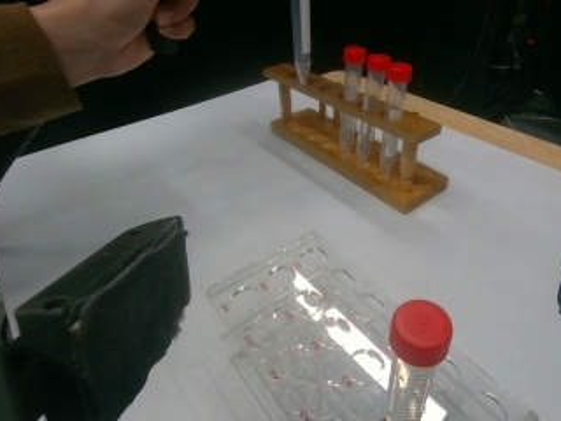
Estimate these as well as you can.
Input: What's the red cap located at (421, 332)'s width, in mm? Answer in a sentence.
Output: The span of the red cap located at (421, 332) from edge to edge is 20mm.
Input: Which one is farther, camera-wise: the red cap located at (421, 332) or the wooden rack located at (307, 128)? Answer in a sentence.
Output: Of the red cap located at (421, 332) and the wooden rack located at (307, 128), the more remote from the camera is the wooden rack.
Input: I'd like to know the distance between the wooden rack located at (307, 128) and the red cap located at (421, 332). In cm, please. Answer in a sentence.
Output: The wooden rack located at (307, 128) and the red cap located at (421, 332) are 39.7cm apart.
